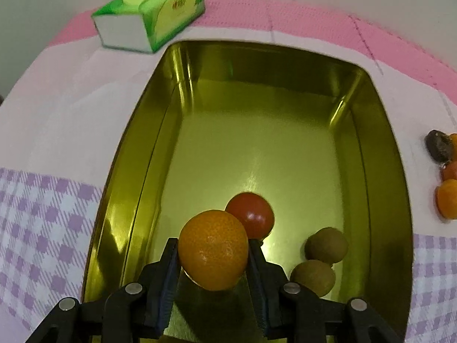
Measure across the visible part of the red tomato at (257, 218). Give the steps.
True size ≈ 3.0 cm
Opposite edges: (237, 194), (269, 233)
Size in pixels = sqrt((269 - 237)^2 + (233 - 194)^2) = 50 px
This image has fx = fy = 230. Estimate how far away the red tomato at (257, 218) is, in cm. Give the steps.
Distance = focal length * true size / size in pixels = 230 * 3.0 / 50 = 13.8 cm
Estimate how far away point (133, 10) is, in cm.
18.2
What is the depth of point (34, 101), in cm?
22.3
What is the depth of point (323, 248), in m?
0.125
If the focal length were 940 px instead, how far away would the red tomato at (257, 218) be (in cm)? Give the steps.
Distance = focal length * true size / size in pixels = 940 * 3.0 / 50 = 56.4 cm
